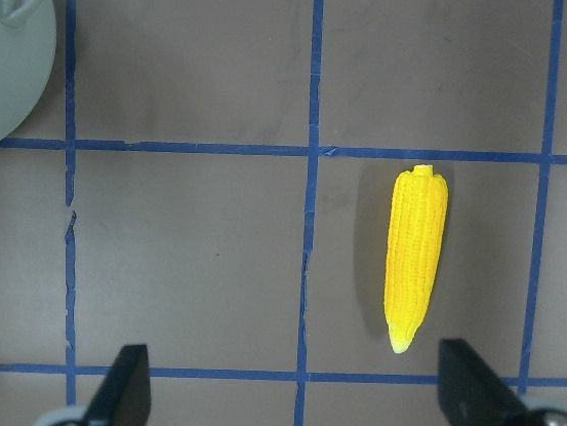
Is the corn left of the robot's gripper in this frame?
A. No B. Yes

A. No

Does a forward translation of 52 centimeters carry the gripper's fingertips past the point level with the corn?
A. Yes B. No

A. Yes

